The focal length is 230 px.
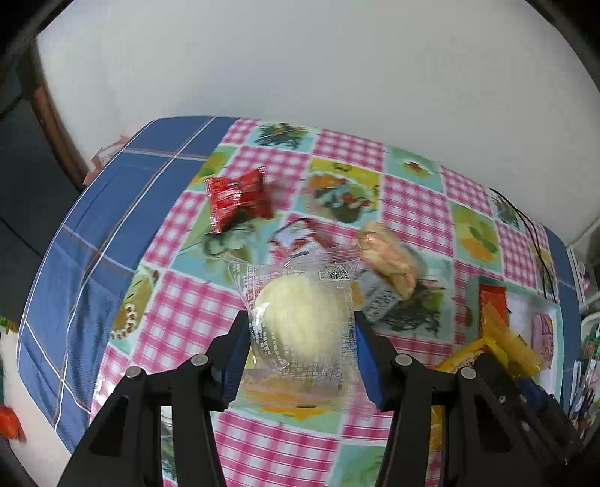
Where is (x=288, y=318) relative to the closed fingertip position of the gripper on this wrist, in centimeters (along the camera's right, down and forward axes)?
(-0.4, -0.7, -2.9)

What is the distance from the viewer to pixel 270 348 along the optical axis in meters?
0.10

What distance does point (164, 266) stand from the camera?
0.25 meters

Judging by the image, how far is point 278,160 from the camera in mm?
340

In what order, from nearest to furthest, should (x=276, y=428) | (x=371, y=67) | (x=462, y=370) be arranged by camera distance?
(x=462, y=370)
(x=276, y=428)
(x=371, y=67)

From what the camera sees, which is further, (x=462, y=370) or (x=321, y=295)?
(x=321, y=295)

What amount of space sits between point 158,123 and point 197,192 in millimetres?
331

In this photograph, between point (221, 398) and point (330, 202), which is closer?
point (221, 398)

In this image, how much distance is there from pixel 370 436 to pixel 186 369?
0.694 ft

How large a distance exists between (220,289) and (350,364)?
0.592ft

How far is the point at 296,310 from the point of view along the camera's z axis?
0.336ft

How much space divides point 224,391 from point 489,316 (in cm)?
29.8

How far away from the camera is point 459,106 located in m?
0.27

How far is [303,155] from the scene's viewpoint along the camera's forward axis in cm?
34.7

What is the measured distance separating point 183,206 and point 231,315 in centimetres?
17.8

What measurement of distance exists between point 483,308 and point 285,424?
10.30 inches

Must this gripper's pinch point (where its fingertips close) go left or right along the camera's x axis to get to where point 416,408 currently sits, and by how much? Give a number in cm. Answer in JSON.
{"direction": "right", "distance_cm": 3.5}

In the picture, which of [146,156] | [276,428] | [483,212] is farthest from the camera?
[146,156]

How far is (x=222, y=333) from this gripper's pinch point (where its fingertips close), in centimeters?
12.9

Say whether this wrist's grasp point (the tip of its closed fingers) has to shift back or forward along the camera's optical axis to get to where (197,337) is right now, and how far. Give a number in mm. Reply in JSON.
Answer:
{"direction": "forward", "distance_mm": 87}

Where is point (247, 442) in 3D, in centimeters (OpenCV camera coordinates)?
(-5.1, 18.2, 16.8)

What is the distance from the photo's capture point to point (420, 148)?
0.36m

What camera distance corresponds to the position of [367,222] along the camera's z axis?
0.891 ft

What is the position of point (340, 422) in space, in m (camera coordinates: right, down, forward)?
(0.041, 0.163, 0.184)

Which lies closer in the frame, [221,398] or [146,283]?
[221,398]

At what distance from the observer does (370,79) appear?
11.52 inches

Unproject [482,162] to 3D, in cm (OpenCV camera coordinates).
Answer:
(37.2, -19.5, 32.7)
